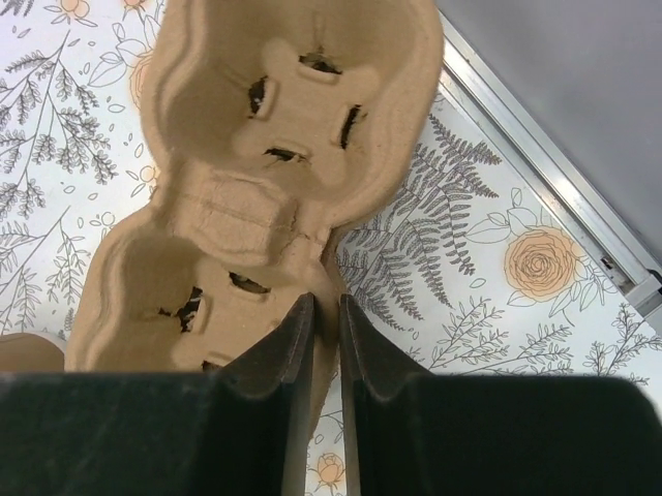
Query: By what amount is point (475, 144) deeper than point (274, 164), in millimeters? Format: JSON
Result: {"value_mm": 46}
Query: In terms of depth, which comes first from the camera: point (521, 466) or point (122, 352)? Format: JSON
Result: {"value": "point (521, 466)"}
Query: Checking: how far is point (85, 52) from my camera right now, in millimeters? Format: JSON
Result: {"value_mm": 234}
